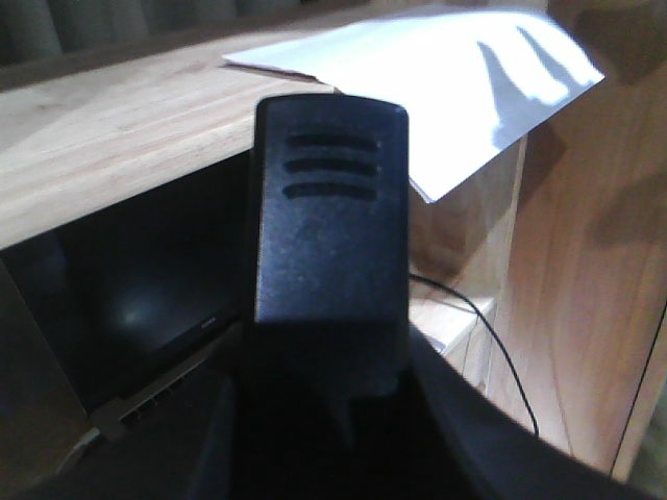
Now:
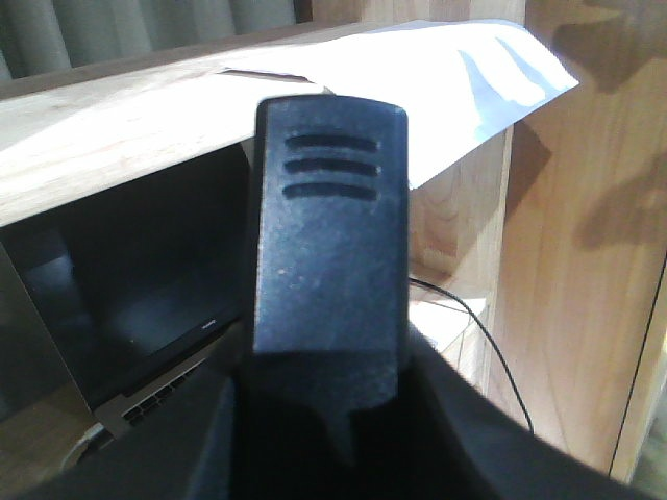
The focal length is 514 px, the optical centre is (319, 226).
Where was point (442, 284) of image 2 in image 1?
[449, 283]
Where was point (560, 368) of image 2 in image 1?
[566, 365]
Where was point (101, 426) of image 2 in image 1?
[97, 431]
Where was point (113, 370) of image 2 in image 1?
[109, 371]
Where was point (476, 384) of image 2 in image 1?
[481, 382]
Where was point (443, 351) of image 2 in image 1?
[449, 353]
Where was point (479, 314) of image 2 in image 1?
[487, 313]
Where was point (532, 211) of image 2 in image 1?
[543, 207]
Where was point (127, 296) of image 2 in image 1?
[123, 295]
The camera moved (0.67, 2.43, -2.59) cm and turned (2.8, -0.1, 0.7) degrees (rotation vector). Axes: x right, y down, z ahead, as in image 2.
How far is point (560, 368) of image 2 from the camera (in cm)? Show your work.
Match in image 1: (566, 365)
Lens distortion: small
Corrected for the turn = (566, 365) rotated by (-2.8, 0.1, -0.7) degrees = (573, 389)
Parallax in y = 389 - 368 = 21 px
Pixels from centre = 389 - 226 = 163 px
Depth = (focal length · move down - pixels from centre · move ahead) / parallax = (514 · 2.43 - 163 · (-2.59)) / 21 = (1249.02 - (-422.17)) / 21 = 1671.19 / 21 = 79.6 cm
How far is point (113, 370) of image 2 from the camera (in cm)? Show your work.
Match in image 1: (109, 371)
Lens distortion: small
Corrected for the turn = (109, 371) rotated by (-2.8, 0.1, -0.7) degrees = (109, 401)
Parallax in y = 401 - 370 = 31 px
Pixels from centre = 401 - 226 = 175 px
Depth = (focal length · move down - pixels from centre · move ahead) / parallax = (514 · 2.43 - 175 · (-2.59)) / 31 = (1249.02 - (-453.25)) / 31 = 1702.27 / 31 = 54.9 cm
